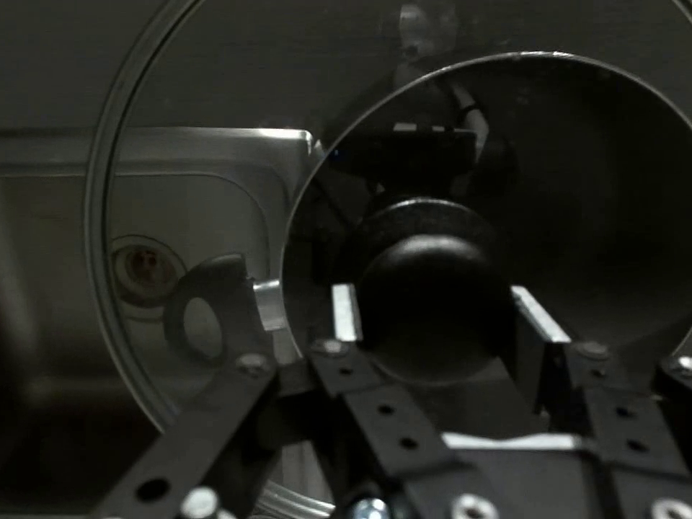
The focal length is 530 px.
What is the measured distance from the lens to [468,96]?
8.01 inches

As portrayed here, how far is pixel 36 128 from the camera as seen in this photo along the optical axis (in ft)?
1.236

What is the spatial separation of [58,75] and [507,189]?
1.043 feet

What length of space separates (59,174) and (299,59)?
200 mm

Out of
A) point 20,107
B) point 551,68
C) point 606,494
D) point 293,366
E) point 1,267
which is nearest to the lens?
point 606,494

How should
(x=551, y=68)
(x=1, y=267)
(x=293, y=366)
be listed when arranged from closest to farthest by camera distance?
(x=293, y=366)
(x=551, y=68)
(x=1, y=267)

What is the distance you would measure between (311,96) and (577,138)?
204mm

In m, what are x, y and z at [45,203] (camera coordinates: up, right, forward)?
(0.062, -0.333, 0.577)

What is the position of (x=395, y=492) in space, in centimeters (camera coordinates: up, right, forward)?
(-3.6, 0.7, 8.1)

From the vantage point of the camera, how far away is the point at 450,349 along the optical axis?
0.526ft

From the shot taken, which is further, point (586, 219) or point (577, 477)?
point (586, 219)

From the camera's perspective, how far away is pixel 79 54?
356 mm

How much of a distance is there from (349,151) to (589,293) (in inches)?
4.61

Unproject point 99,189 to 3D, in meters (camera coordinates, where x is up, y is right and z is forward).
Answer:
(0.028, -0.098, 0.208)

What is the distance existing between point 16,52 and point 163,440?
36.9 centimetres

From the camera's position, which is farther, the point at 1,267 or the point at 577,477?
the point at 1,267

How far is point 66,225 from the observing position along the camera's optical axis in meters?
0.592

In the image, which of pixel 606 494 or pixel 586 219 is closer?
pixel 606 494

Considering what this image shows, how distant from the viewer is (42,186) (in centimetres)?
56.7

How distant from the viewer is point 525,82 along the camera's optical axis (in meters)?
0.203

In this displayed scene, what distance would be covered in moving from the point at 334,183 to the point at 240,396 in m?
0.123

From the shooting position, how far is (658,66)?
1.176ft

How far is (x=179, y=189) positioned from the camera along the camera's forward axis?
0.413 metres
